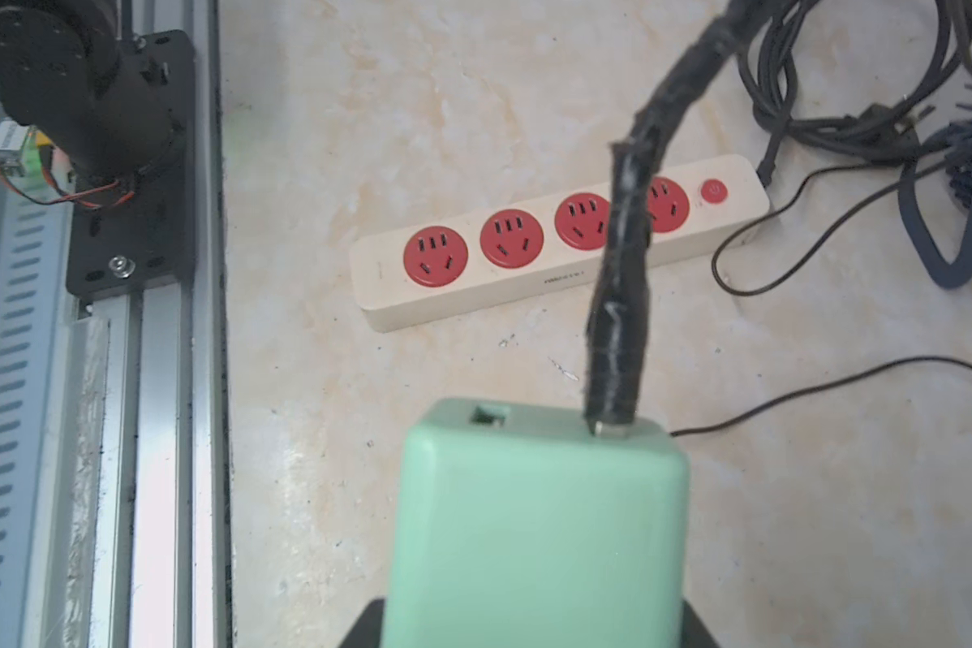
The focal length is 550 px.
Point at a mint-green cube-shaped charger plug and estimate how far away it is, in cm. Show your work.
Pixel: (533, 602)
Endpoints: (391, 570), (682, 597)
Size in pixels = sqrt((682 - 391)^2 + (597 - 570)^2) = 292 px
Actual size ≈ 4.0 cm
Depth = focal length * actual size / size in pixels = 550 * 4.0 / 292 = 7.5 cm
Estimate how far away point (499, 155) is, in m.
0.373
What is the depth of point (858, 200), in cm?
35.4
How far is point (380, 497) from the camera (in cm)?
28.7
